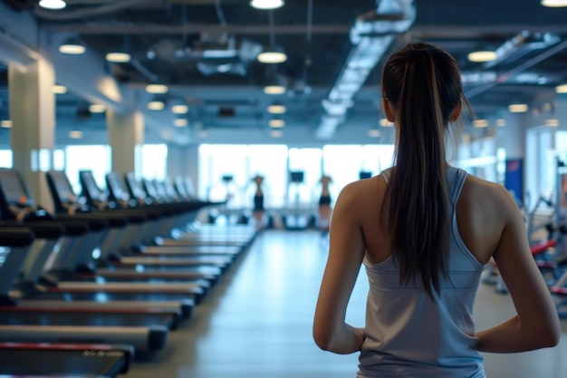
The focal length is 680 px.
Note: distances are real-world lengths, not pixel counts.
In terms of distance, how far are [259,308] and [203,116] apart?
11.8 m

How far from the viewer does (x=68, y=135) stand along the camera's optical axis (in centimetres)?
1619

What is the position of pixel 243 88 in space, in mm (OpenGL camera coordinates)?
(-751, 1873, -12578)

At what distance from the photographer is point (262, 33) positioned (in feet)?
30.1

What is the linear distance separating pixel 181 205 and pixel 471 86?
6.04m

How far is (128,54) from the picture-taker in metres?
9.05

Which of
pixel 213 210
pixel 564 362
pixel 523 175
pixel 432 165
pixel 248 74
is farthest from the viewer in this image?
pixel 213 210

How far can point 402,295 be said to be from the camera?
41.9 inches

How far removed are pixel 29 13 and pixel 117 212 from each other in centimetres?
249

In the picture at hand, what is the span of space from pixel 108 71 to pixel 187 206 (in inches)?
103

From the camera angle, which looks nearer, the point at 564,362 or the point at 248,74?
the point at 564,362

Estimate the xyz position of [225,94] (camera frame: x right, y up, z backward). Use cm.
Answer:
(-122, 197, -1413)

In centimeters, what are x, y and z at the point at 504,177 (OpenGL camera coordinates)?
(467, 25, -1423)

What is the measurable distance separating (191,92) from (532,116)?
7.30 meters

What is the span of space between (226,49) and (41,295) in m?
4.39

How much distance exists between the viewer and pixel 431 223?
101 centimetres

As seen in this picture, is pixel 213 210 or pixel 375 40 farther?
pixel 213 210

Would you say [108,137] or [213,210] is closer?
[108,137]

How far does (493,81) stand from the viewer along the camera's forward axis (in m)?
11.7

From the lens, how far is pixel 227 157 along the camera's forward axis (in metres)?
20.1

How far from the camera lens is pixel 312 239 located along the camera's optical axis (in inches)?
568

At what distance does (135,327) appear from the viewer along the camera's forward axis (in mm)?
3814

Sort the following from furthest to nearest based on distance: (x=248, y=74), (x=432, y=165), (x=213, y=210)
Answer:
(x=213, y=210) → (x=248, y=74) → (x=432, y=165)
